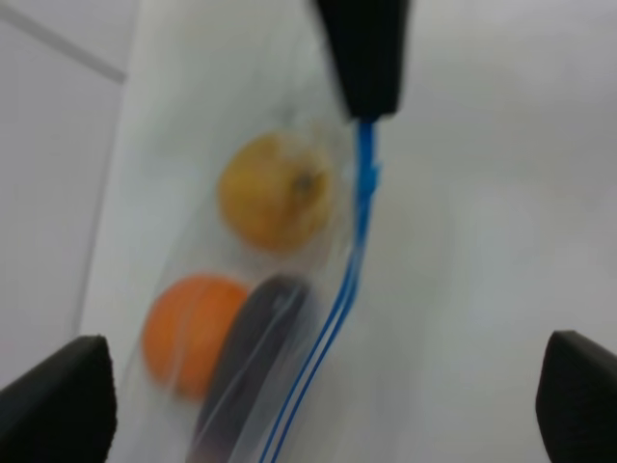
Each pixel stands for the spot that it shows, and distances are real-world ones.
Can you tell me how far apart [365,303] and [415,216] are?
6.4 cm

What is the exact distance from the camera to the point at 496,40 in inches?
14.83

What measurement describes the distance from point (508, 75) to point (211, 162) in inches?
9.74

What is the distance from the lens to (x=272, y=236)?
36.8cm

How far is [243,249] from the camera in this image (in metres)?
0.445

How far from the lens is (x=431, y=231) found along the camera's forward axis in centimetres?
36.6

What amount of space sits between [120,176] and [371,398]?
1.113 feet

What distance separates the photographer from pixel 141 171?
54.7cm

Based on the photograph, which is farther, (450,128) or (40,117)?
(40,117)

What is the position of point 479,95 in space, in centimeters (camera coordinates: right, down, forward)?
(10.5, -8.9, 37.4)

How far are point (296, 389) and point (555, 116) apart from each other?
233 mm

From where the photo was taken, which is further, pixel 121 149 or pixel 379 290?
pixel 121 149

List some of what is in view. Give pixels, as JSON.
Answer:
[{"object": "bag", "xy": [261, 289]}]

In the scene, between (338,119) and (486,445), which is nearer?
(486,445)

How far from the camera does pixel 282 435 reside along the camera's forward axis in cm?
38.2

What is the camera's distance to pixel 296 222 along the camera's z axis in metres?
0.365

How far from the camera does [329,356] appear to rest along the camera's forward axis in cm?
38.0

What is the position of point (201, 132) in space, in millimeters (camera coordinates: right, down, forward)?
(-98, -90, 512)
